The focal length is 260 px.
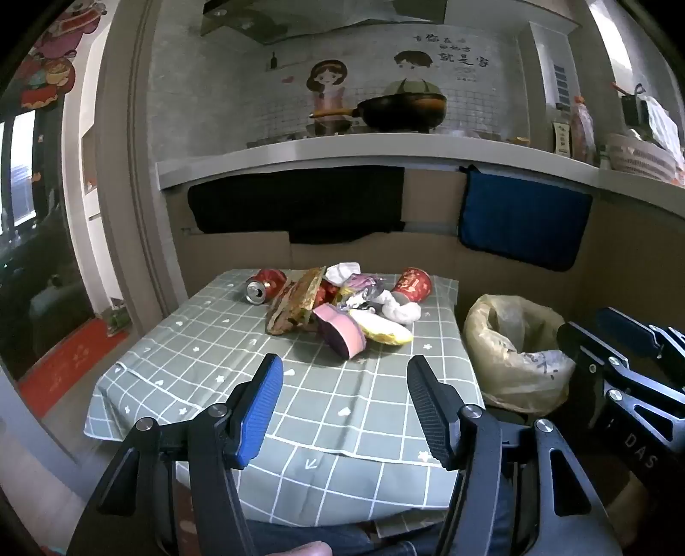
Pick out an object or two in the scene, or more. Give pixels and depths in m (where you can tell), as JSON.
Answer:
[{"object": "bench", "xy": [213, 364], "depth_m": 0.364}, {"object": "lined bin", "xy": [514, 346]}]

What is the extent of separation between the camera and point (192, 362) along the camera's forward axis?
363 mm

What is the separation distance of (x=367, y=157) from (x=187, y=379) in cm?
57.6

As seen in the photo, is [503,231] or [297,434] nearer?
[297,434]

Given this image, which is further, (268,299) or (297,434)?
(268,299)

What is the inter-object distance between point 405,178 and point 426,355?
1.311 ft

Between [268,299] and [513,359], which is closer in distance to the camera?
[513,359]

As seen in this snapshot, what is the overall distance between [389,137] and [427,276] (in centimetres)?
31.3

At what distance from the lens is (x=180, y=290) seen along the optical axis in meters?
0.871

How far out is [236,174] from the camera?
66.2 centimetres

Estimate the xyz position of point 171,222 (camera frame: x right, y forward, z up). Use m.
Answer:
(-0.624, 0.785, 0.242)

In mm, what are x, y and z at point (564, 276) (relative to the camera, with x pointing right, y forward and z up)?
(601, 533, 34)

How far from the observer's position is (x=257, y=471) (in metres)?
0.212

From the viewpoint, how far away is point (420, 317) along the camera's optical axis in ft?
1.552

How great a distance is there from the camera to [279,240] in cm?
70.8

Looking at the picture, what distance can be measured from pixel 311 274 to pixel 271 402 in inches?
12.93

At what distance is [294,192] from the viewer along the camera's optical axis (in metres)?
0.625

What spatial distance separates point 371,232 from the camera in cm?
63.3
